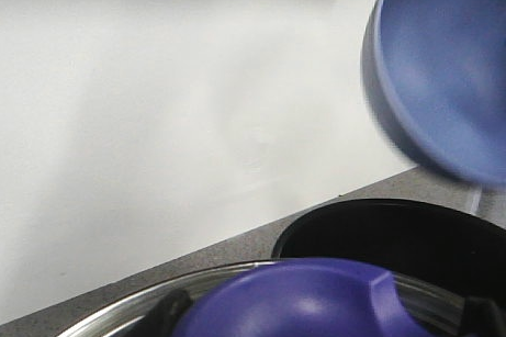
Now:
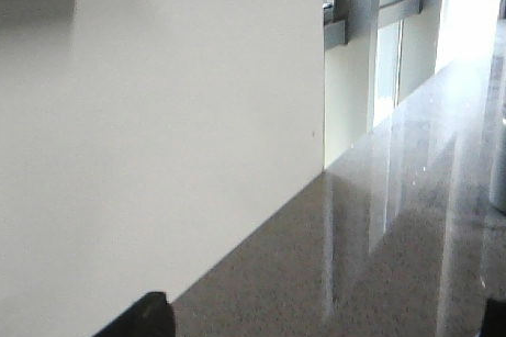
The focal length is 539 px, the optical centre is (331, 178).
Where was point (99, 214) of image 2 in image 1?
[324, 113]
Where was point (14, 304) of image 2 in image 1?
[268, 151]
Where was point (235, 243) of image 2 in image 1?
[399, 173]
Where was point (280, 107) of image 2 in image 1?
hidden
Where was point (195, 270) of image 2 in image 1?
[368, 180]
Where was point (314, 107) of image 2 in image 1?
hidden
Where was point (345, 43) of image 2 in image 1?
out of view
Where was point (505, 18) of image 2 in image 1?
out of view
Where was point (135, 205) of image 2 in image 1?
[345, 116]
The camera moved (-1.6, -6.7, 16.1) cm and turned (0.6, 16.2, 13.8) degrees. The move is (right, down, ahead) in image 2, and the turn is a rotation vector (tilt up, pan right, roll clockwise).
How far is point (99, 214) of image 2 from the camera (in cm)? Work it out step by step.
In image 1: (324, 113)
Lens distortion: small
With the camera's turn undone = (324, 113) rotated by (-0.6, -16.2, -13.8) degrees = (153, 138)
Parallax in y = 138 - 214 = -76 px
Pixels from centre = 138 - 178 = -40 px
Depth = (focal length * move down - pixels from centre * move ahead) / parallax = (539 * (-6.7) - (-40) * 16.1) / (-76) = (-3611.3 - (-644)) / (-76) = -2967.3 / (-76) = 39.0 cm
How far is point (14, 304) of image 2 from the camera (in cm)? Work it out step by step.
In image 1: (268, 151)
Lens distortion: small
With the camera's turn undone = (268, 151) rotated by (-0.6, -16.2, -13.8) degrees = (101, 191)
Parallax in y = 191 - 304 = -113 px
Pixels from centre = 191 - 178 = 13 px
Depth = (focal length * move down - pixels from centre * move ahead) / parallax = (539 * (-6.7) - 13 * 16.1) / (-113) = (-3611.3 - 209.3) / (-113) = -3820.6 / (-113) = 33.8 cm
